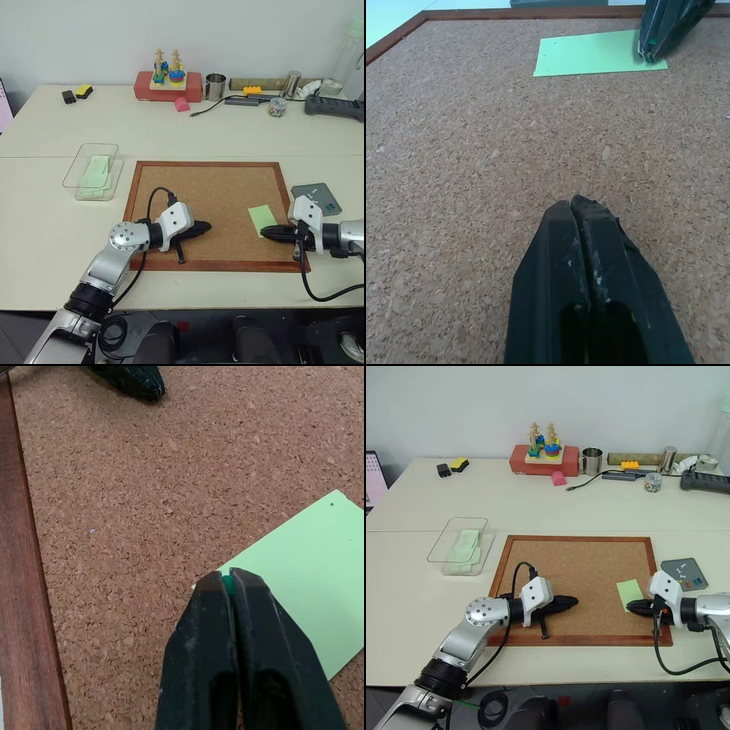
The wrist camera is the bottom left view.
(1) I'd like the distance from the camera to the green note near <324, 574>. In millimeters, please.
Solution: 107
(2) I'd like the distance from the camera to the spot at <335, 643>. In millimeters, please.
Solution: 95
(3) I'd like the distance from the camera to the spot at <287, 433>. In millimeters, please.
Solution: 144
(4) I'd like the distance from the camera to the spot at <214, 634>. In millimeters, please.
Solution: 66
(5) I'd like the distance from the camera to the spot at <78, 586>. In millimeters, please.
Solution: 114
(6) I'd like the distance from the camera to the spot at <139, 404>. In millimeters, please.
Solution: 163
